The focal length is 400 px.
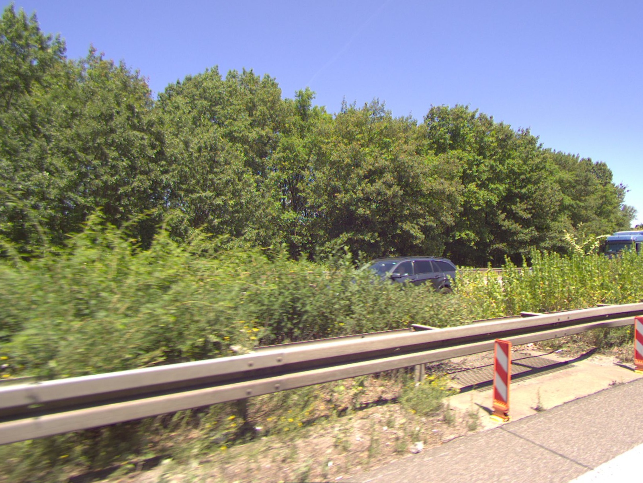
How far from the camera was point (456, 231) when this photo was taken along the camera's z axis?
46.3 meters

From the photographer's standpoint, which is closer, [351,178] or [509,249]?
[351,178]

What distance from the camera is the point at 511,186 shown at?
50533 mm

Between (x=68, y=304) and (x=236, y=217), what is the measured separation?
31.9 metres

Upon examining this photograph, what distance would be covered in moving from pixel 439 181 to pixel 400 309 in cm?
3856

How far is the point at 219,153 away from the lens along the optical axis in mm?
30616

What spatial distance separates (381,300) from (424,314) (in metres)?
0.50

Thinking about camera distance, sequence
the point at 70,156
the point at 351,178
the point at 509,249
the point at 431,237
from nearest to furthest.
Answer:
the point at 70,156 → the point at 351,178 → the point at 431,237 → the point at 509,249

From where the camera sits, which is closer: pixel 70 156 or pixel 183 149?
pixel 70 156

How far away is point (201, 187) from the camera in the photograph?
2921 centimetres

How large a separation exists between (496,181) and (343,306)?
4855cm

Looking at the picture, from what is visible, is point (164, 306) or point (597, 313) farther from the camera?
point (597, 313)

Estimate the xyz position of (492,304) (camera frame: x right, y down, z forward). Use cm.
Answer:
(297, 106, 690)

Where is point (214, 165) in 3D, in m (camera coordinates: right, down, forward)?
(-7.68, -5.25, 28.50)

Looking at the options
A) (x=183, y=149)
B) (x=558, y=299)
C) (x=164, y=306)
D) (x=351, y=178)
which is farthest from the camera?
(x=351, y=178)

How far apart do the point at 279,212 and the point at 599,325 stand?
3886cm

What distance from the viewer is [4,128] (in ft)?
74.5

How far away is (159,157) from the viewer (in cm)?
2591

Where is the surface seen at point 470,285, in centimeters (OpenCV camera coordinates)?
(278, 79, 738)

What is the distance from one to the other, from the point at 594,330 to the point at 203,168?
2622cm

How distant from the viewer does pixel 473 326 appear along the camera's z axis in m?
4.02

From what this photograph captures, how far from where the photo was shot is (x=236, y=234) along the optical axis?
32.0 meters

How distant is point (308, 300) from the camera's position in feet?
14.0
